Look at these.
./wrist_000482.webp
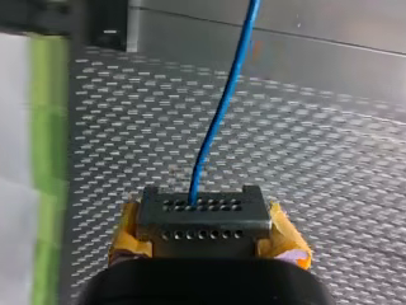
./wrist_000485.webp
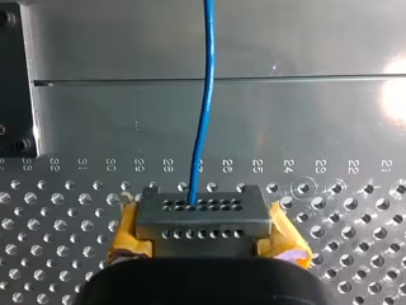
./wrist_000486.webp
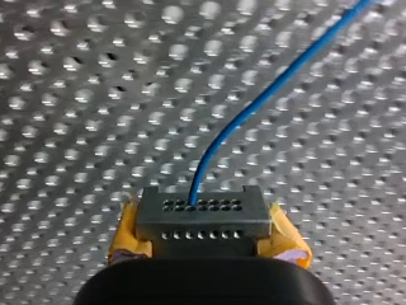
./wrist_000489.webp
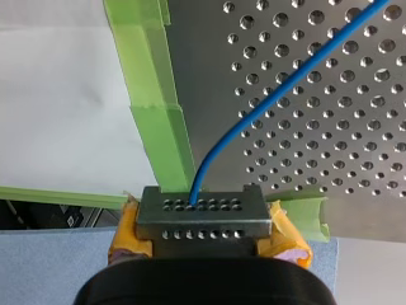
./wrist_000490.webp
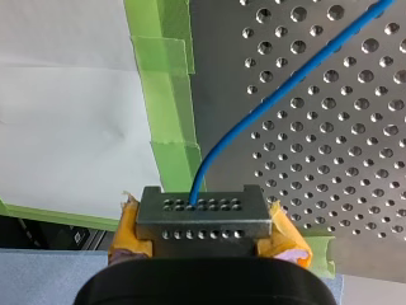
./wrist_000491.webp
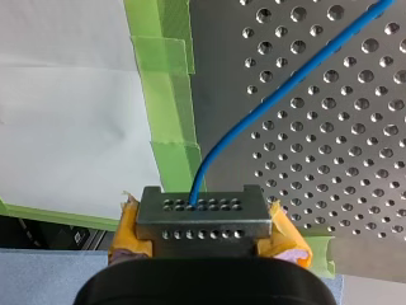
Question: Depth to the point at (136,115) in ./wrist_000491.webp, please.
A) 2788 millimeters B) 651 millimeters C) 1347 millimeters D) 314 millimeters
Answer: D) 314 millimeters

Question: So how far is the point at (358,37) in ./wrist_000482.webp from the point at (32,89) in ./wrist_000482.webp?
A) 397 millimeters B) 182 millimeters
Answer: A) 397 millimeters

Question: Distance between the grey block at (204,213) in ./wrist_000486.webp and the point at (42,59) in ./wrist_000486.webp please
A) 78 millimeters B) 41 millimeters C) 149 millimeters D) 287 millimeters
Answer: C) 149 millimeters

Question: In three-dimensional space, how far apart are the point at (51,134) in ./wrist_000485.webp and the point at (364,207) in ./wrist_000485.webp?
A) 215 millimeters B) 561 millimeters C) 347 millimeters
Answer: A) 215 millimeters

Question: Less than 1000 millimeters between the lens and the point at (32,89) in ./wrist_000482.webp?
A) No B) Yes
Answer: B) Yes

